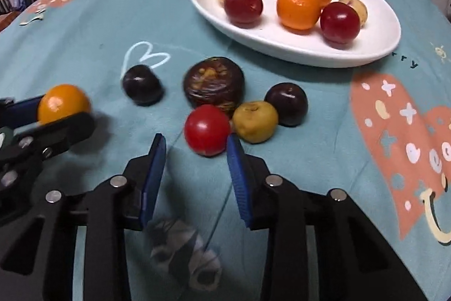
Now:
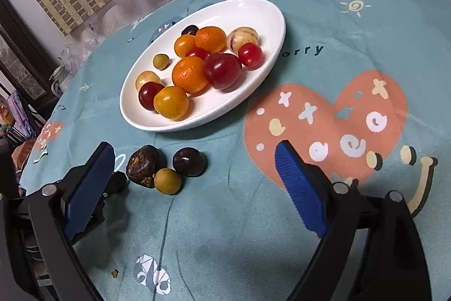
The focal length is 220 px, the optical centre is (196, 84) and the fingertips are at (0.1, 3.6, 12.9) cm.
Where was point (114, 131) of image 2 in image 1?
[153, 22]
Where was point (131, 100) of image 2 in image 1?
out of view
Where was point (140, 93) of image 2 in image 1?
out of view
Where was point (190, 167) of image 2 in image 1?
[291, 112]
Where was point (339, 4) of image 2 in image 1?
[428, 42]
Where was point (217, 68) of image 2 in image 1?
[341, 18]
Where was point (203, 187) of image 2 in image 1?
[301, 145]
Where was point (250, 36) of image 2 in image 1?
[365, 13]
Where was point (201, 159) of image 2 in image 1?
[304, 107]
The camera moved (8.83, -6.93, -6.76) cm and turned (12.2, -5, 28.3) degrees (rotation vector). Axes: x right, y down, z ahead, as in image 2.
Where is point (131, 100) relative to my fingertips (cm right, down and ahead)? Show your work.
In image 1: out of view, so can't triangulate
Depth ≈ 31.3 cm
Right of the camera ≈ -9.5 cm
Down from the camera ≈ 2.4 cm
Offset = (right, down, depth) − fingertips = (-9.5, 2.4, 31.3) − (0.1, 3.6, 12.9) = (-9.6, -1.2, 18.4) cm
Between the fingers? no
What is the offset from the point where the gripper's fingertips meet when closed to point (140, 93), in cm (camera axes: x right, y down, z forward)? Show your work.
In image 1: out of view, so can't triangulate
Depth ≈ 27.4 cm
Right of the camera = (x − centre x) × depth ÷ focal length = (140 − 196) × 27.4 ÷ 220 = -7.0 cm
Down from the camera = (y − centre y) × depth ÷ focal length = (93 − 84) × 27.4 ÷ 220 = 1.1 cm
Offset = (right, down, depth) − fingertips = (-7.0, 1.1, 27.4) − (0.1, 3.6, 12.9) = (-7.1, -2.5, 14.5) cm
Between the fingers? no
